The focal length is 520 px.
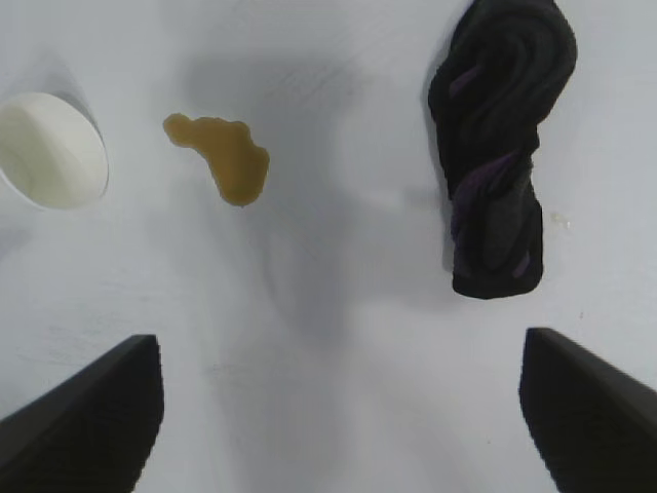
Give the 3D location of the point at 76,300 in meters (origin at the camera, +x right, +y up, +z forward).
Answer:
(-0.169, -0.043, 0.351)

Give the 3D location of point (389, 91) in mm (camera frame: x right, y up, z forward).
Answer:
(29, 71, 261)

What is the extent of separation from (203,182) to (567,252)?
19.7 centimetres

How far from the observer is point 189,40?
0.30 meters

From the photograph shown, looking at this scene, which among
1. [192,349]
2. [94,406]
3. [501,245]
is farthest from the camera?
[192,349]

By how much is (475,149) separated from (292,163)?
105 mm

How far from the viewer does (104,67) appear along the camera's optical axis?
1.080 feet

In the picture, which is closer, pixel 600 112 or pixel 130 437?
pixel 130 437

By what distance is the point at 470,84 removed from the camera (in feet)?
0.71

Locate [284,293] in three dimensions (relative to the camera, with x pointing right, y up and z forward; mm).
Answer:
(-26, -32, 291)

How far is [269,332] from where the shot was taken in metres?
0.30

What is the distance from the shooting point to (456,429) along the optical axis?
0.26 m

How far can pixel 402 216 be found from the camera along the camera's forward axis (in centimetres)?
26.2

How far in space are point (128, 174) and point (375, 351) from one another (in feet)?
0.61

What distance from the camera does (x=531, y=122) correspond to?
0.689 feet

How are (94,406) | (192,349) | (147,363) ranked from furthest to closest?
(192,349)
(147,363)
(94,406)

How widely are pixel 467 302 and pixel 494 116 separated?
0.293 ft

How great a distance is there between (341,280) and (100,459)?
0.620ft

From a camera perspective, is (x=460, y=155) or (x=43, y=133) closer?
(x=460, y=155)

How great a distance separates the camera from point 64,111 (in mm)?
343

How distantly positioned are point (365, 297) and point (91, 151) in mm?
201

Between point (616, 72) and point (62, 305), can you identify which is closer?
point (616, 72)

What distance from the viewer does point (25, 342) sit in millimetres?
372
